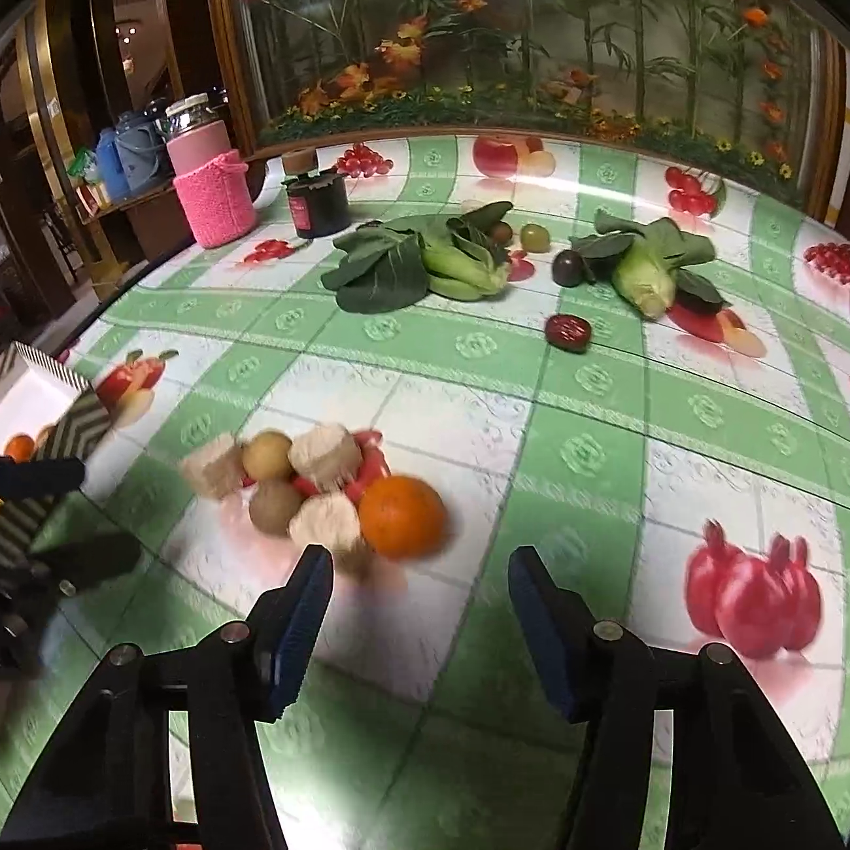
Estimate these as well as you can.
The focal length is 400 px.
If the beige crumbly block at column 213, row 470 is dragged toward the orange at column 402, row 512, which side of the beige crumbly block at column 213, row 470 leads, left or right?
right
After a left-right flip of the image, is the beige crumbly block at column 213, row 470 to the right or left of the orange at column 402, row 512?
right
